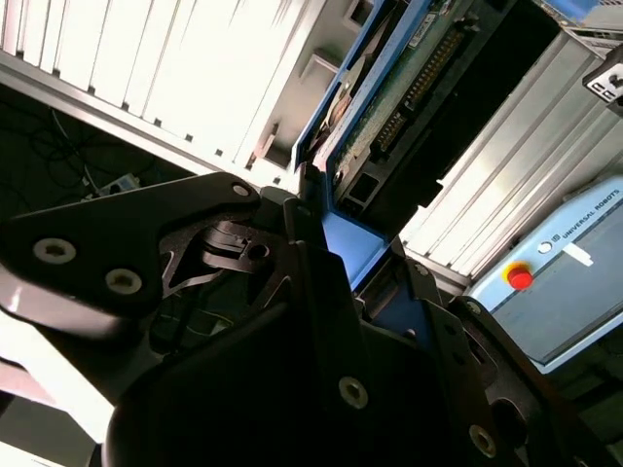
Which one is more in the foreground, pixel (389, 359) or the red button?
pixel (389, 359)

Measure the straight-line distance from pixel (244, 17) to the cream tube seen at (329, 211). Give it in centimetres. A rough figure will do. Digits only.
No cream tube in this image

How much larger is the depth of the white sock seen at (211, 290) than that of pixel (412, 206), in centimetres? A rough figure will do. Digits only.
Can't see any white sock

